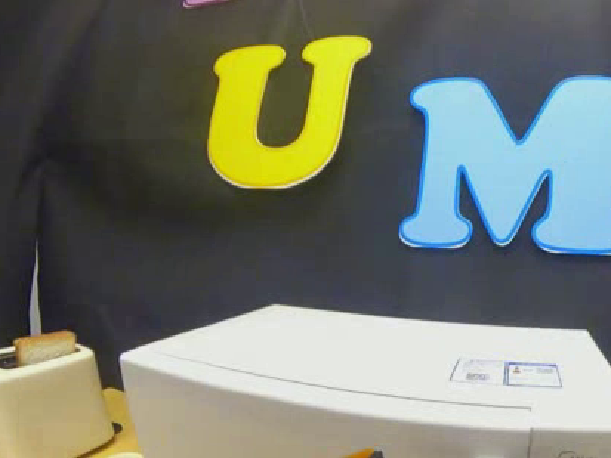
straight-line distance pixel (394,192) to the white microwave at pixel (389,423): 20.3 in
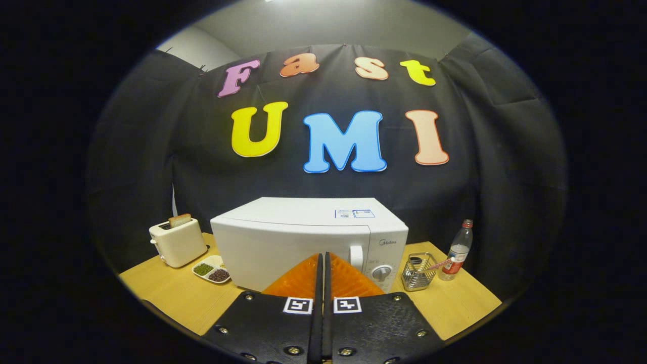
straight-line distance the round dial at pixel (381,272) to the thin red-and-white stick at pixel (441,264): 6.6 in
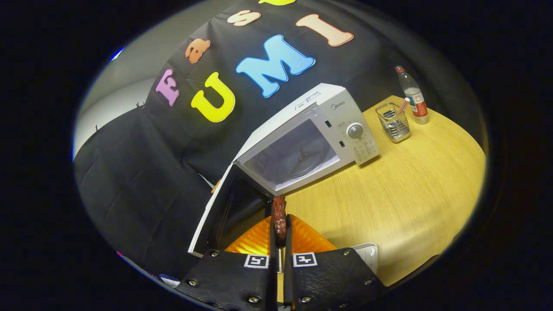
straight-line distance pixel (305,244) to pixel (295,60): 30.0 in
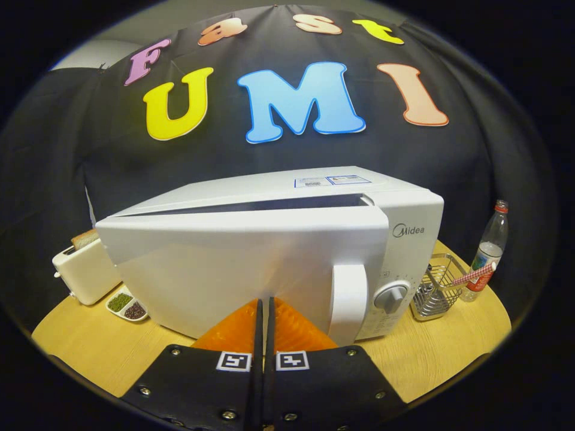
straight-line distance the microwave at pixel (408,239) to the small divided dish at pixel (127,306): 20.5 in
